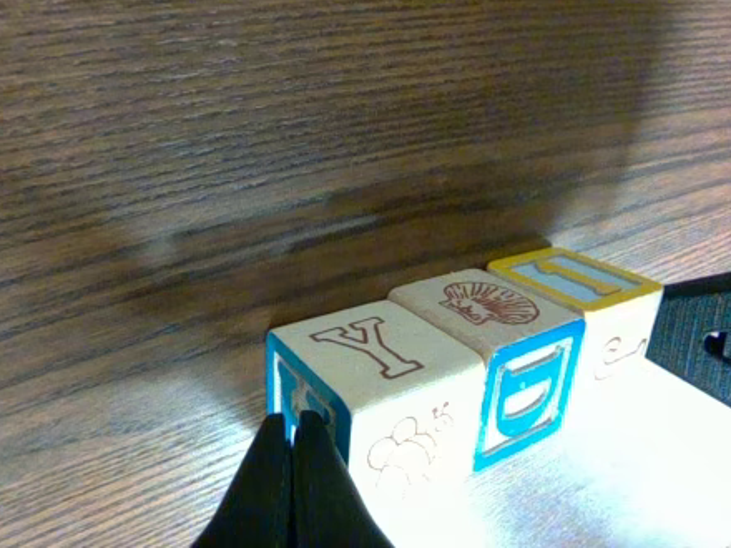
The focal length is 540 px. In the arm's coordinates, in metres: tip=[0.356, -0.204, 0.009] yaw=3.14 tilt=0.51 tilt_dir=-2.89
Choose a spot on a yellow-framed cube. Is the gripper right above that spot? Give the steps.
Yellow-framed cube: at (578, 279)
Where the gripper would land: (246, 384)
Error right in the picture: about 0.079 m
Error up in the picture: about 0.015 m
Picture right, in the arm's axes = (cos(yaw), sin(yaw)) = (cos(3.14), sin(3.14)) = (-1.000, 0.002)
Picture up, in the arm's axes = (-sin(yaw), cos(yaw)) = (-0.002, -1.000)
Move = error right * picture right + error up * picture up = 0.079 * (-1.000, 0.002) + 0.015 * (-0.002, -1.000) = (-0.079, -0.015) m
Goal = tip + move = (0.356, -0.204) + (-0.079, -0.015) = (0.277, -0.219) m
Length of the move = sqrt((-0.079)^2 + (-0.015)^2) = 0.080 m
Lined up (within 0.02 m)? 0.080 >= 0.02, so no
